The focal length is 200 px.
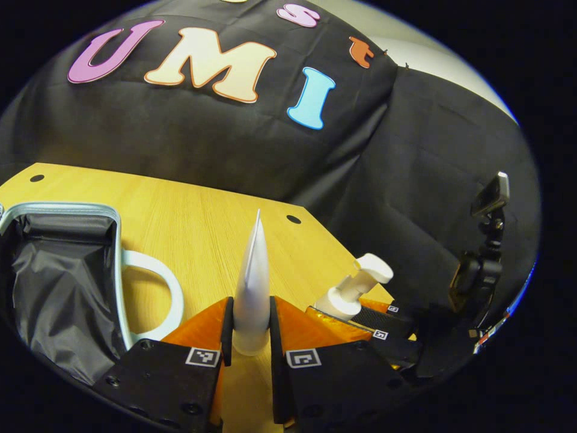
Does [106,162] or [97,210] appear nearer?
[97,210]

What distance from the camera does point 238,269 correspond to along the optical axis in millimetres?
309

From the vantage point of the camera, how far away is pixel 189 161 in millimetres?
503

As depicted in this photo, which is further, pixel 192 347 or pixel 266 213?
pixel 266 213

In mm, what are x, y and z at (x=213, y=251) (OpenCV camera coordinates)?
(-133, 72, 321)

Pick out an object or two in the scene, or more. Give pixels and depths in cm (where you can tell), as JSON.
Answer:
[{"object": "suitcase", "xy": [50, 277]}, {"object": "tube", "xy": [254, 282], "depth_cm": 9.8}]

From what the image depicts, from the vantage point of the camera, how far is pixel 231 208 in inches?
20.21

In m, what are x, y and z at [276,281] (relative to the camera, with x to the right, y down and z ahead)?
(-0.019, 0.129, 0.320)

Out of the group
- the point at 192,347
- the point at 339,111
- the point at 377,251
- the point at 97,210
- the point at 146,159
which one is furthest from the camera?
the point at 377,251

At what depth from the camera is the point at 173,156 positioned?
1.538 ft

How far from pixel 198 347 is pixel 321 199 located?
780 millimetres

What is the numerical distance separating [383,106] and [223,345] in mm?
1020

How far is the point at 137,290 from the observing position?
17.2cm

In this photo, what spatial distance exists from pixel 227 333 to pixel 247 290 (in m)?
0.030

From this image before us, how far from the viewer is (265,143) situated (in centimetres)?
58.4

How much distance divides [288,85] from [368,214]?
63.2cm

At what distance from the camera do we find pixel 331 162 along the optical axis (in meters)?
0.732

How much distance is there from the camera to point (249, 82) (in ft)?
1.410
